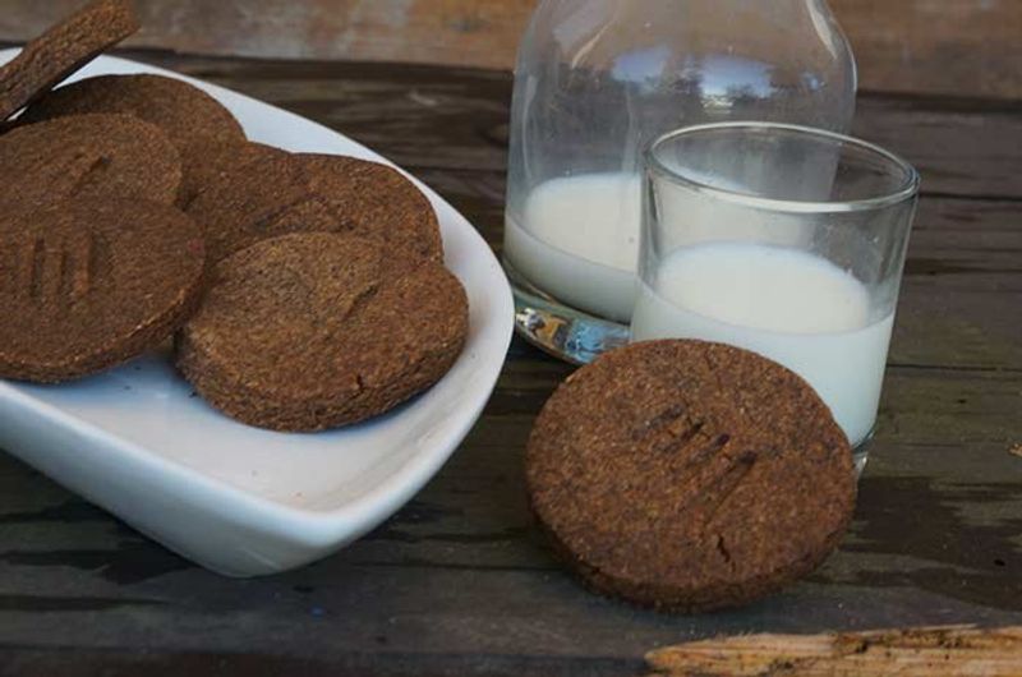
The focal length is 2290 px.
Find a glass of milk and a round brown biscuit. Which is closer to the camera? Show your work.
Glass of milk: pixel (779, 253), depth ≈ 54.3 cm
Round brown biscuit: pixel (690, 474), depth ≈ 47.9 cm
Depths: 47.9 < 54.3
Closer to the camera: round brown biscuit
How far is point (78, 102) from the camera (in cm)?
59.9
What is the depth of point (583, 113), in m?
0.625
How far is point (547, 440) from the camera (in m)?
0.490
